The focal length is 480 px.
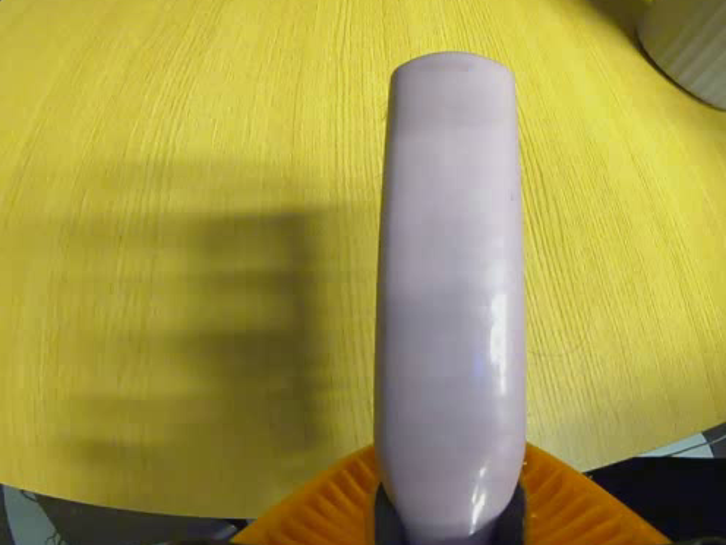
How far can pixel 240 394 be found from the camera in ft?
0.818

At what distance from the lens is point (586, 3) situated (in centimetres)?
44.2

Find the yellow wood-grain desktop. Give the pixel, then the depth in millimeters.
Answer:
(92, 135), 302 millimeters

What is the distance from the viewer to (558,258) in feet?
0.989

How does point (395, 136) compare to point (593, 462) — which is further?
point (593, 462)

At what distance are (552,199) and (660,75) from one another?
0.284 meters

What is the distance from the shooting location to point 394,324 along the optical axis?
0.113m

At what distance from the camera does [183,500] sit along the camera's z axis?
22.2 centimetres

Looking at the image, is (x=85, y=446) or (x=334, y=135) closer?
(x=85, y=446)

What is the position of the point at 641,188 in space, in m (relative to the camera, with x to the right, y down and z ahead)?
(0.232, -0.078, 0.335)

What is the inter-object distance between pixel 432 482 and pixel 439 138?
0.101 meters

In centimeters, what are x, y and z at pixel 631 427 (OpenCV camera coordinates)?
(17.2, 12.2, 25.9)

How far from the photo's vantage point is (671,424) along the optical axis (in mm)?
261

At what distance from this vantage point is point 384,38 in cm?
36.7

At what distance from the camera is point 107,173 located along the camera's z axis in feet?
0.956

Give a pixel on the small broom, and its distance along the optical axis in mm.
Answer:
(451,282), 112 mm

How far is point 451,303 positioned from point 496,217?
0.028m

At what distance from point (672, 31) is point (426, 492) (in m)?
0.541

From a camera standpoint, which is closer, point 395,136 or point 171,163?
point 395,136
